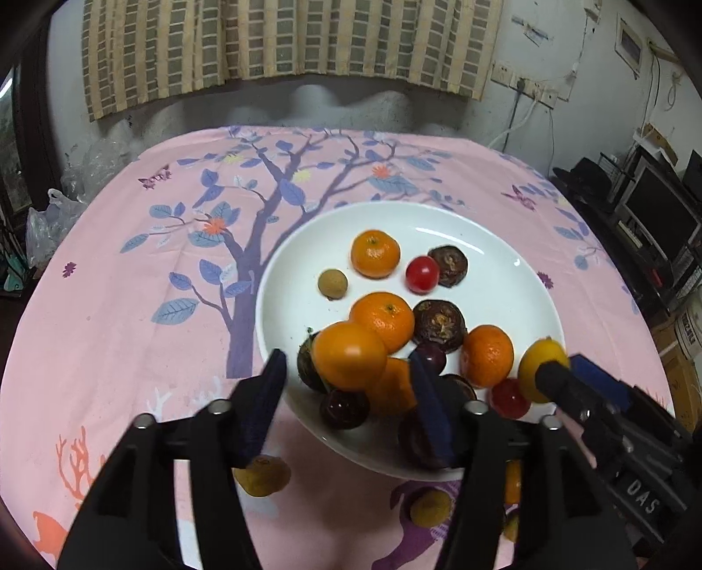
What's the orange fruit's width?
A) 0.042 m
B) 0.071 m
A) 0.042 m
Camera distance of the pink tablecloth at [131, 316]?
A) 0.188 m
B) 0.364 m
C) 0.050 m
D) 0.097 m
A) 0.188 m
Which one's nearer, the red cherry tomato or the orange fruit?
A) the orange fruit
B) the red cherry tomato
A) the orange fruit
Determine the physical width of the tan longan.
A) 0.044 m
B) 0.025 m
B) 0.025 m
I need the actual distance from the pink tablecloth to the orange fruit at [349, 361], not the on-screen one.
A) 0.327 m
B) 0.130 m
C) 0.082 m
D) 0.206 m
D) 0.206 m
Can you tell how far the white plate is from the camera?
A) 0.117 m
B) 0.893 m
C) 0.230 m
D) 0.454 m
C) 0.230 m
